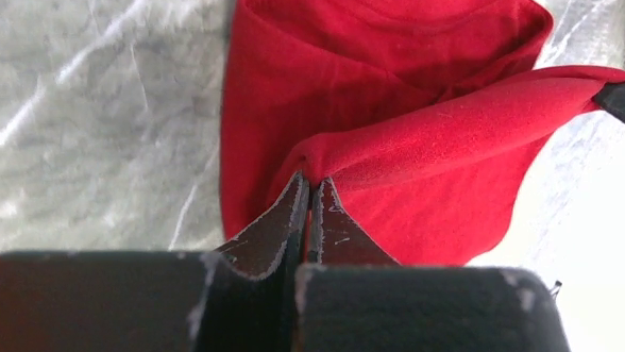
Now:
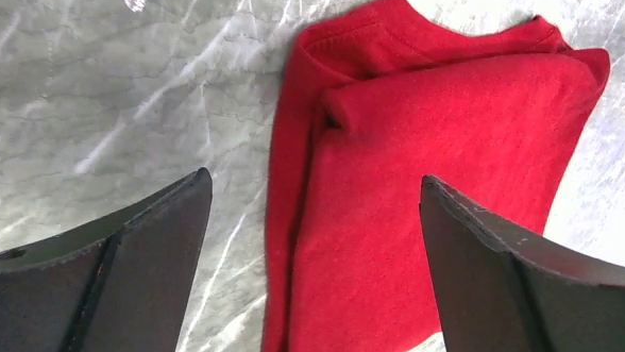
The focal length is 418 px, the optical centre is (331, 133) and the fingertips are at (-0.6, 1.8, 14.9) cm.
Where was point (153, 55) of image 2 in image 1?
[70, 12]
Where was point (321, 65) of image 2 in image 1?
[266, 23]
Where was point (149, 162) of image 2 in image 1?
[79, 131]
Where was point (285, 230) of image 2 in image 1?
[241, 200]
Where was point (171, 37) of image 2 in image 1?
out of view
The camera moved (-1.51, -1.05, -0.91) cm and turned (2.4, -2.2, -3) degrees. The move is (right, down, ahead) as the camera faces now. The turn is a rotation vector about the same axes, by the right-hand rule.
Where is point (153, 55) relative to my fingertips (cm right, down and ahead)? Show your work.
Match in image 1: (70, 12)
Lens distortion: small
With the camera's turn undone = (70, 12) rotated by (-2.4, 2.2, 3) degrees = (101, 21)
Parallax in x = 101 - 153 = -52 px
Pixels from centre = 101 - 331 = -230 px
Depth = (focal length * move right - pixels from centre * move ahead) / parallax = (418 * (-1.51) - (-230) * (-0.91)) / (-52) = (-631.18 - 209.3) / (-52) = -840.48 / (-52) = 16.2 cm
Right of the camera = (x - centre x) * depth / focal length = (153 - 331) * 16.2 / 418 = -6.9 cm
Down from the camera = (y - centre y) * depth / focal length = (55 - 133) * 16.2 / 418 = -3.0 cm
From the fingertips = (right, down, depth) - fingertips = (-6.9, -3.0, 16.2) - (-0.6, 1.8, 14.9) = (-6.3, -4.8, 1.3) cm
Between the fingers? no
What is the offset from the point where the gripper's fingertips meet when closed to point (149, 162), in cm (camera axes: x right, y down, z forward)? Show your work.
Match in image 1: (79, 131)
Lens distortion: small
With the camera's turn undone = (79, 131) rotated by (-2.4, 2.2, 3) degrees = (100, 136)
Parallax in x = 100 - 149 = -49 px
Pixels from centre = 100 - 331 = -231 px
Depth = (focal length * move right - pixels from centre * move ahead) / parallax = (418 * (-1.51) - (-231) * (-0.91)) / (-49) = (-631.18 - 210.21) / (-49) = -841.39 / (-49) = 17.2 cm
Right of the camera = (x - centre x) * depth / focal length = (149 - 331) * 17.2 / 418 = -7.5 cm
Down from the camera = (y - centre y) * depth / focal length = (162 - 133) * 17.2 / 418 = 1.2 cm
From the fingertips = (right, down, depth) - fingertips = (-7.5, 1.2, 17.2) - (-0.6, 1.8, 14.9) = (-6.9, -0.6, 2.3) cm
Between the fingers? no
